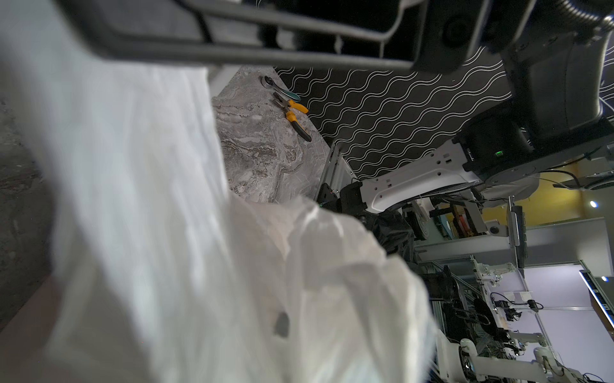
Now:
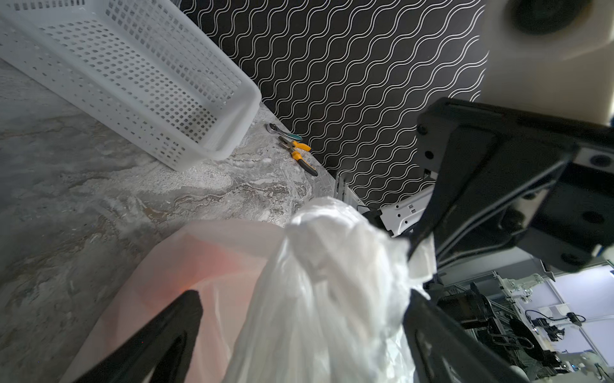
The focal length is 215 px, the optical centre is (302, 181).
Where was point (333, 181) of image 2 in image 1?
[328, 149]
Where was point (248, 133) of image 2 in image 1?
[238, 83]
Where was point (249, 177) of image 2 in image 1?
[234, 133]
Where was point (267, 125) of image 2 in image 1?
[262, 78]
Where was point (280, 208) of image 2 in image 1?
[264, 171]
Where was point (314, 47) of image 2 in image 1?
out of view
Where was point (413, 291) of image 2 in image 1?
moved
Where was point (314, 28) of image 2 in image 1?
out of view
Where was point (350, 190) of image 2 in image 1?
[344, 160]
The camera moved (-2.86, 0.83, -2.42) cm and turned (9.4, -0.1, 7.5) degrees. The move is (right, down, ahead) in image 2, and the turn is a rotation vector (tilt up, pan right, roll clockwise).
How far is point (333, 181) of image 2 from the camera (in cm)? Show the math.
In image 1: (328, 149)
Lens distortion: small
With the camera's turn undone = (328, 149) rotated by (-9.4, 0.1, -7.5) degrees = (326, 181)
Parallax in x = 326 - 333 = -7 px, too small to triangulate
Depth by eye ≈ 76.8 cm
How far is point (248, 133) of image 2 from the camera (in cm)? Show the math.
In image 1: (238, 83)
Lens distortion: small, but non-square pixels can throw off triangulation
Depth by eye ≈ 54.5 cm
